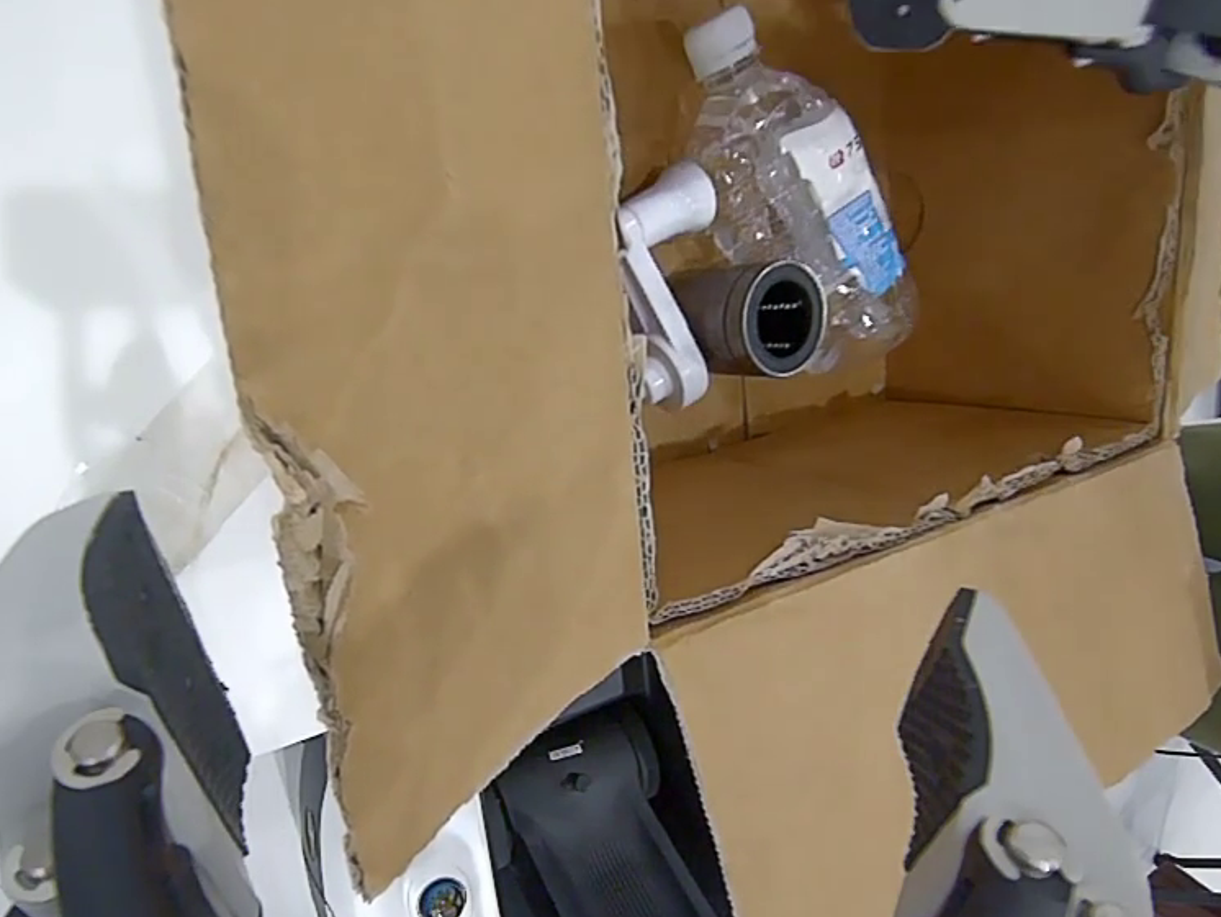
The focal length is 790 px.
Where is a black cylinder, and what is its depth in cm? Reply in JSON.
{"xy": [750, 316], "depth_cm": 32.6}
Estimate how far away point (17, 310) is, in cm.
27.6
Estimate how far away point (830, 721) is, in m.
0.255
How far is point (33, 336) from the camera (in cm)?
28.1
